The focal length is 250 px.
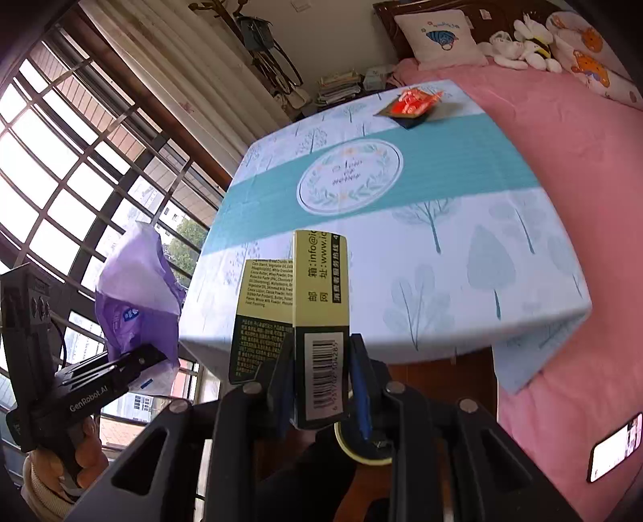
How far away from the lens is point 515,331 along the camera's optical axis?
0.192 meters

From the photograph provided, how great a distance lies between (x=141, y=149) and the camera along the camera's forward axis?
671 millimetres

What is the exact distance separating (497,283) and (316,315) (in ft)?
0.702

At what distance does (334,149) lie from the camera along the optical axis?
46.5 cm

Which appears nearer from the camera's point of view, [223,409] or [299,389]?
[223,409]

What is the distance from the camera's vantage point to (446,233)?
26.9cm

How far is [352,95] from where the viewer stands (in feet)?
3.261

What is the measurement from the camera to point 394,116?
415mm

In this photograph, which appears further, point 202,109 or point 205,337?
point 202,109

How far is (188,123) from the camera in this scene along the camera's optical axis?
683mm

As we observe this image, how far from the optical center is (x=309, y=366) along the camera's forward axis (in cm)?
10.7

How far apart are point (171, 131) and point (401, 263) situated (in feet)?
3.400

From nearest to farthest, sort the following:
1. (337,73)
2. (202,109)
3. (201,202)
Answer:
1. (202,109)
2. (201,202)
3. (337,73)

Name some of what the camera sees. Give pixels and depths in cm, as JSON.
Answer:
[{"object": "yellow box", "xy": [322, 321], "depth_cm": 11.2}]

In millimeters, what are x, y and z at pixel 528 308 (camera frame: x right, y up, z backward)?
(210, -32, -184)

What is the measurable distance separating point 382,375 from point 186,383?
936mm

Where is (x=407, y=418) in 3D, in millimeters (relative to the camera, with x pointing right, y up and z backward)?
(26, -43, -63)

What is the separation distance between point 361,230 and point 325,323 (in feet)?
0.787
